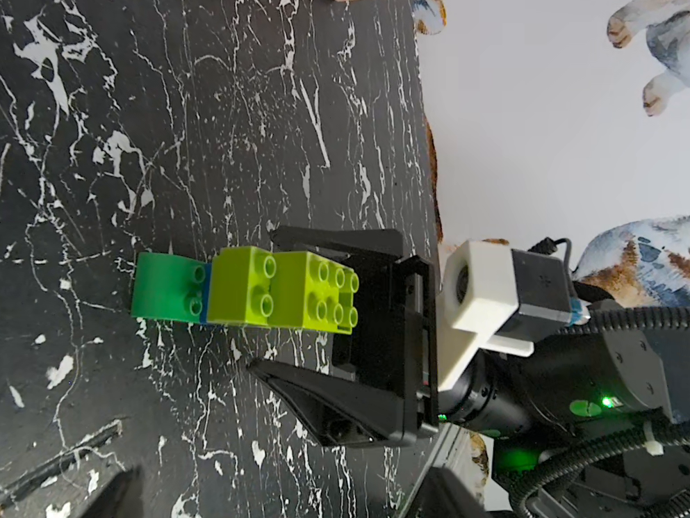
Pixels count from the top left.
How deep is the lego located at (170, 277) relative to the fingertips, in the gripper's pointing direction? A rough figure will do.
roughly 14 cm

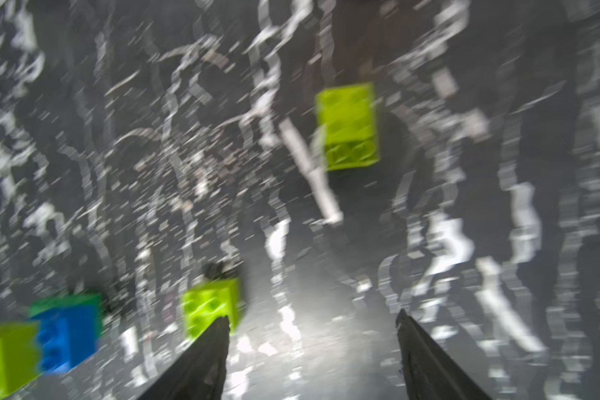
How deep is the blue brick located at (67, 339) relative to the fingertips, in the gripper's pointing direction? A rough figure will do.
roughly 3 cm

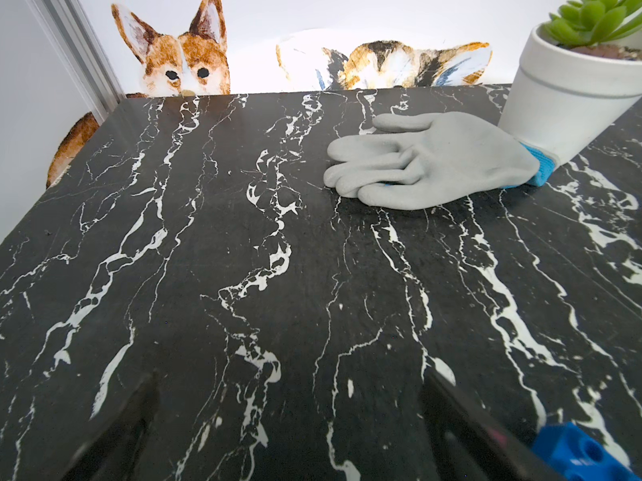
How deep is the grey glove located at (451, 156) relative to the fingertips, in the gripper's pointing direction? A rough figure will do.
roughly 17 cm

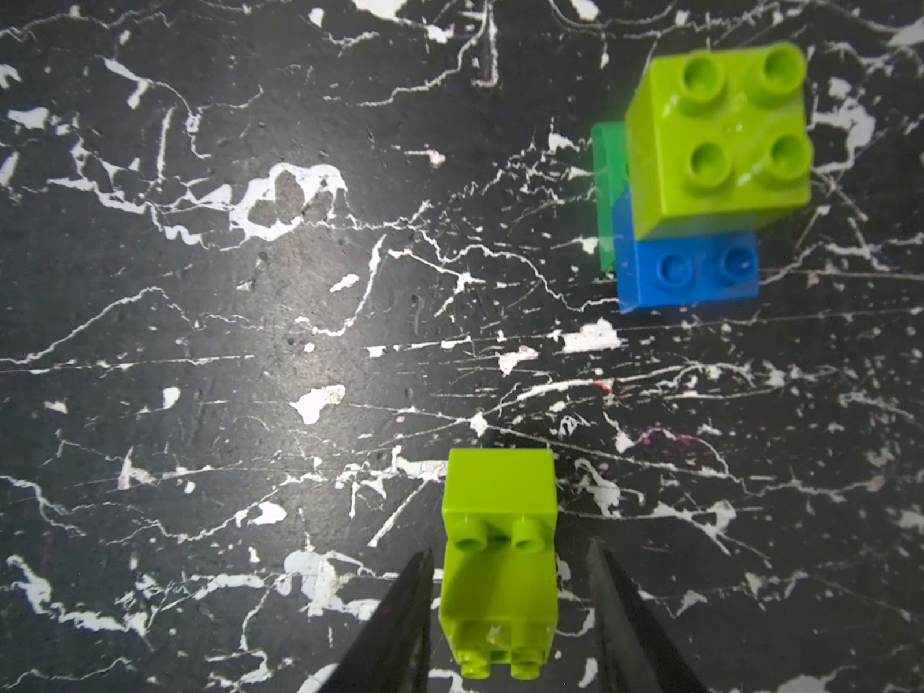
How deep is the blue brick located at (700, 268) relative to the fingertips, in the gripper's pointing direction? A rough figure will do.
roughly 4 cm

